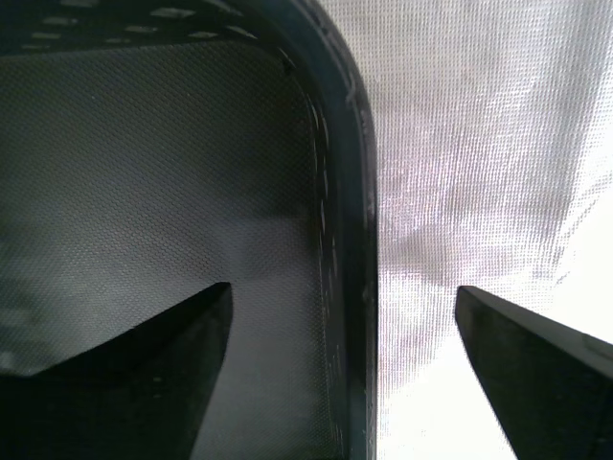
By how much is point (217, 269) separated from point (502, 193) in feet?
0.289

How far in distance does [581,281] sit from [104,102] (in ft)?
0.496

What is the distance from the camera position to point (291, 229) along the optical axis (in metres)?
0.110

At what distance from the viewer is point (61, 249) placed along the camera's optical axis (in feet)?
0.371

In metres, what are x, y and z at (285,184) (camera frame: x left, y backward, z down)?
(0.008, -0.105, -0.013)

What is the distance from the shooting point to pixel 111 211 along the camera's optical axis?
108mm

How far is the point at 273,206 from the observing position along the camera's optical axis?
0.354ft

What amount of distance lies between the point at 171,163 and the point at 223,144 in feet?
0.052

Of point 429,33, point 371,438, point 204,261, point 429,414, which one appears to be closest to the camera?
point 371,438

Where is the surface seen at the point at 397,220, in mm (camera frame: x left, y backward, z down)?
(-25, -110, -3)

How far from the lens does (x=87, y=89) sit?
0.095m

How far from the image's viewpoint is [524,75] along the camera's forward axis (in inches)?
3.74

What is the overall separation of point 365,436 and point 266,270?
0.060 metres

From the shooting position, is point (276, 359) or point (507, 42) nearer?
point (507, 42)

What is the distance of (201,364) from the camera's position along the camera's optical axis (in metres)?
0.083

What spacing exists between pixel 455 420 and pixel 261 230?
0.106 metres

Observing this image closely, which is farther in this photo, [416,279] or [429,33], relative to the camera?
[416,279]

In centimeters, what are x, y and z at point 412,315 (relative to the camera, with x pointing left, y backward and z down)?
(-3.3, -12.3, 2.8)

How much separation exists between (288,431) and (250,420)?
0.62 inches

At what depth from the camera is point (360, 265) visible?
2.08 inches

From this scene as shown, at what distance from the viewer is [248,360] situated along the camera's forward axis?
12.9 centimetres

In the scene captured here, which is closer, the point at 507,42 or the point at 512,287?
the point at 507,42

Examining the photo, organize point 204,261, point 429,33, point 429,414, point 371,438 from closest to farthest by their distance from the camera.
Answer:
point 371,438 < point 429,33 < point 204,261 < point 429,414
